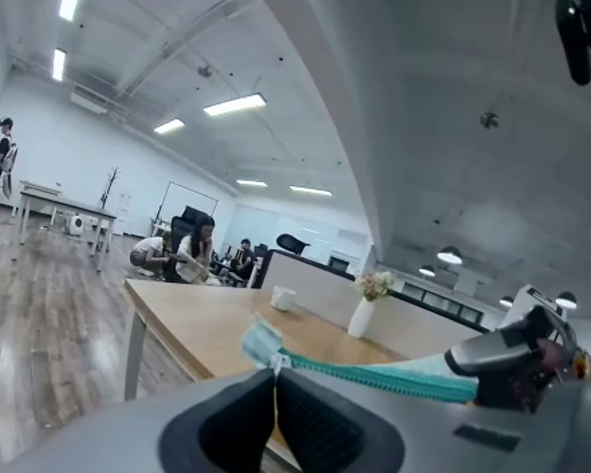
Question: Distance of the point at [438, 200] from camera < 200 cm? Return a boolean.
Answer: false

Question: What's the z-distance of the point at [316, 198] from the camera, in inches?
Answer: around 240.2 in

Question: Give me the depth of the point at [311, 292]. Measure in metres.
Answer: around 1.066 m

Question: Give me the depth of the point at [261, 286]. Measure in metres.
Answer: around 1.196 m

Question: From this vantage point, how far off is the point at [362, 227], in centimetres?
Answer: around 559.5 cm

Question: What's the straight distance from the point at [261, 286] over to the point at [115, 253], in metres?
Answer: around 3.396 m

